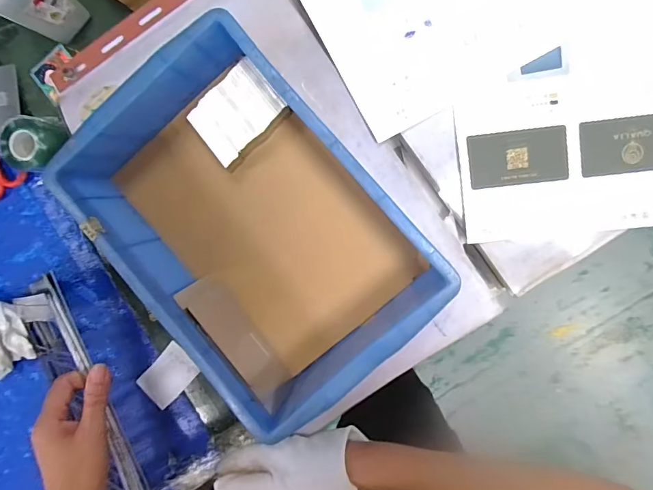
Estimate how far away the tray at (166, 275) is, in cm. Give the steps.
Edge pixels: (119, 87), (371, 371)
True size ~ 32.8 cm
Size in the image = sqrt((371 - 119)**2 + (371 - 87)**2) = 380 px
Focal length ~ 410 px
Distance from the camera = focal length * true size / size in the image = 410 * 32.8 / 380 = 35.4 cm
